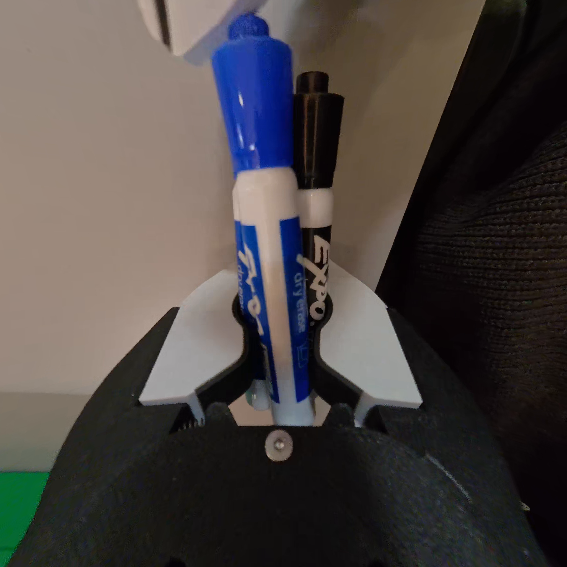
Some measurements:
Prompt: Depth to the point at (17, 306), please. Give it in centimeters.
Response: ~15.5 cm

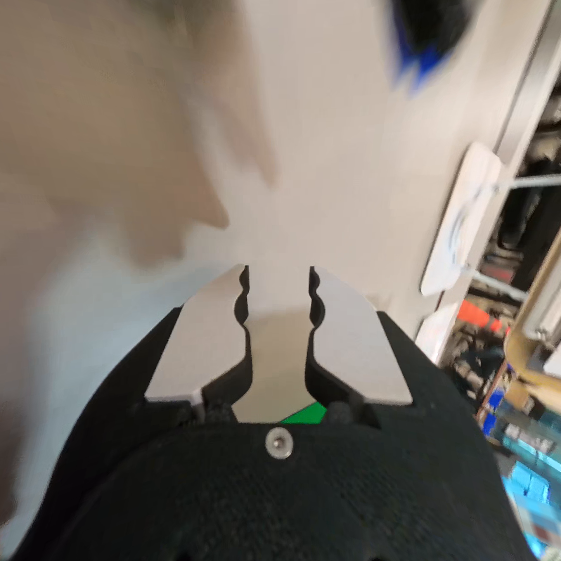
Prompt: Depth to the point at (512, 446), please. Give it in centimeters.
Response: ~406.2 cm

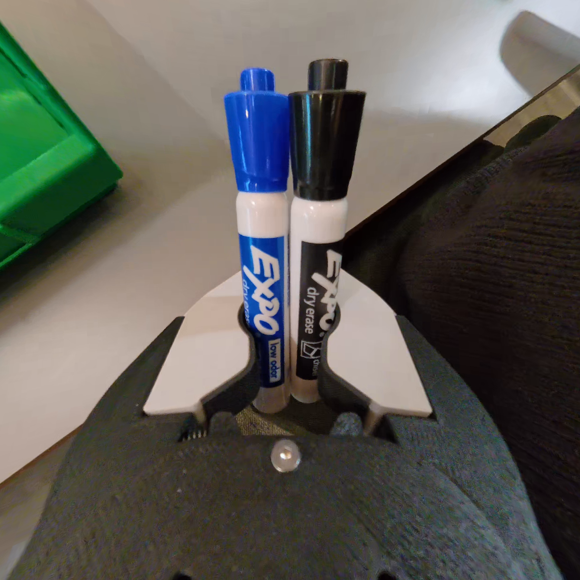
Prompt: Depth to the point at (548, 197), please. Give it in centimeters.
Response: ~14.8 cm

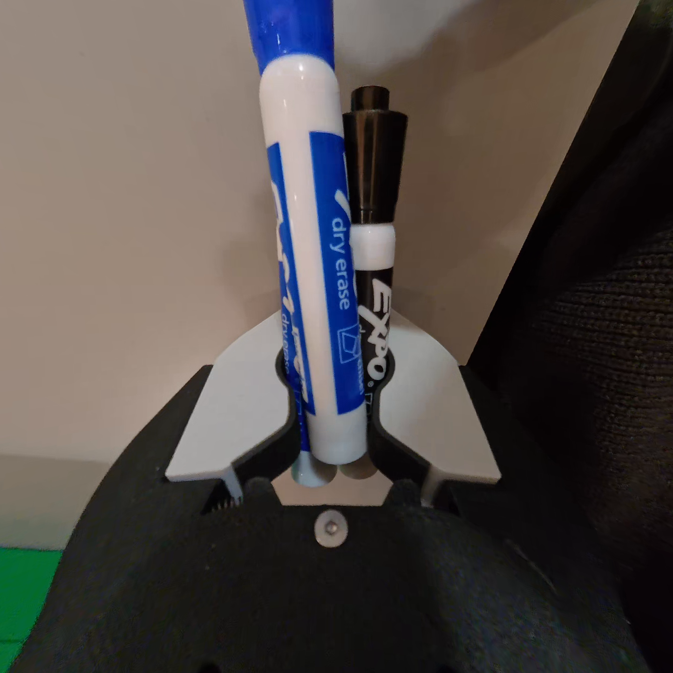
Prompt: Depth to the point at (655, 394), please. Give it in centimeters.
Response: ~13.7 cm

